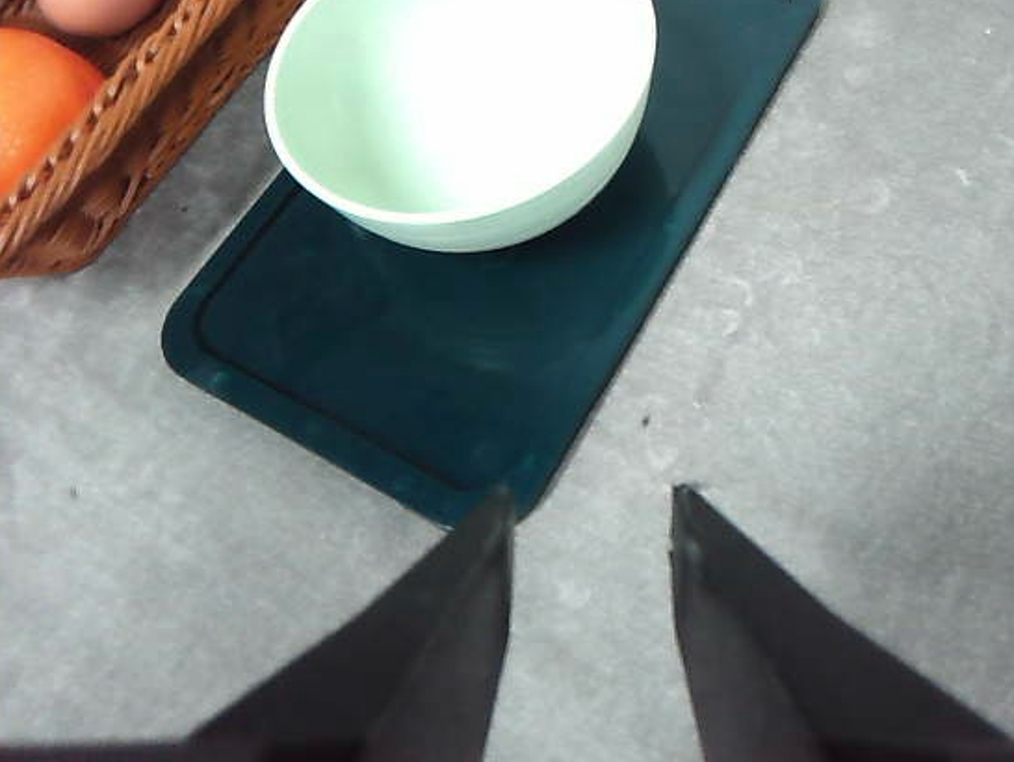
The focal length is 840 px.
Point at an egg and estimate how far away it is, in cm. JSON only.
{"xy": [84, 0], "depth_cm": 35.8}
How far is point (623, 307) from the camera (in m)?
0.295
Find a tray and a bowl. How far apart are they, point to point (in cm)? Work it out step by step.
Tray: at (444, 376), depth ≈ 29.5 cm
Bowl: at (455, 88), depth ≈ 33.0 cm
Offset across the image ≈ 11.0 cm
Depth offset = 33.0 − 29.5 = 3.5 cm
Distance = √(offset across the image² + depth offset²) = √(11.0² + 3.5²) = 11.5 cm
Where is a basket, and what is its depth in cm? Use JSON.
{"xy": [179, 64], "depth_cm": 30.8}
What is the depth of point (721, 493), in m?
0.267
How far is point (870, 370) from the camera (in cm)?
27.7
